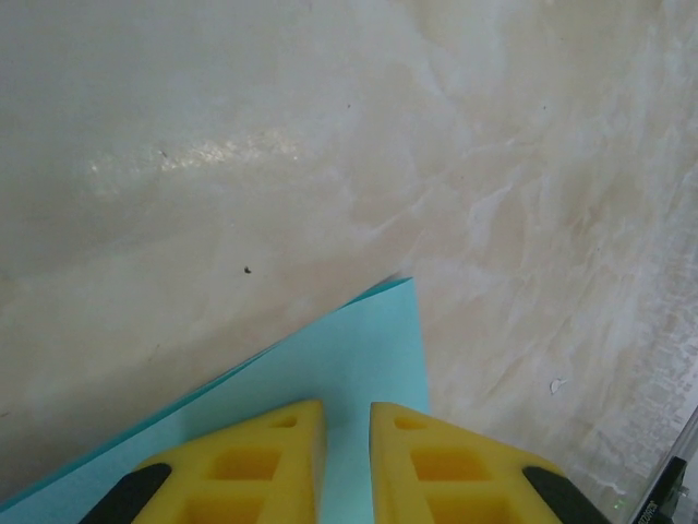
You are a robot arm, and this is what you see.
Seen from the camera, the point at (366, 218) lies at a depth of 4 inches.
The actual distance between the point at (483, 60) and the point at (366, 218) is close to 2 inches.
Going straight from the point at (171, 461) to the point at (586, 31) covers 6 inches.
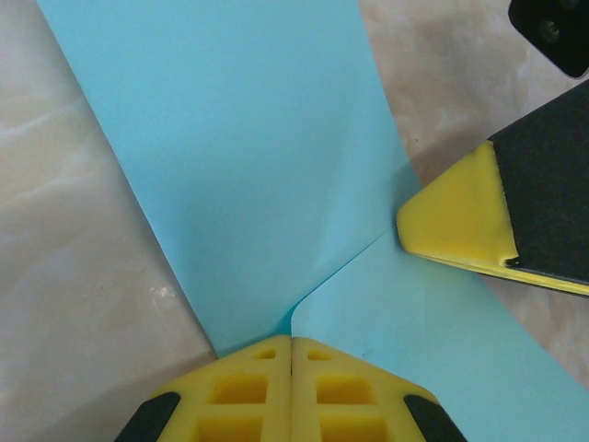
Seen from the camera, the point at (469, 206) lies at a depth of 4 inches.
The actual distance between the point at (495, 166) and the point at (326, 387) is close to 3 inches.
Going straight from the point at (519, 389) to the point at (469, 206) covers 4 inches.
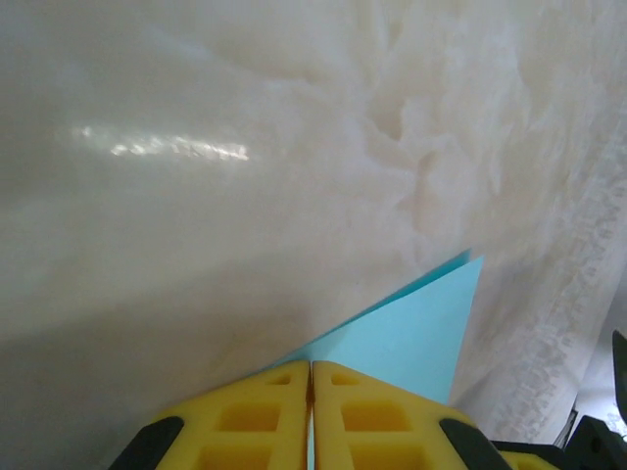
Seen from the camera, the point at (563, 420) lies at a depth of 20 inches.
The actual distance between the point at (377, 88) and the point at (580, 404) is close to 28 inches.
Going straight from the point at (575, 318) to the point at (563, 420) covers 11 inches.
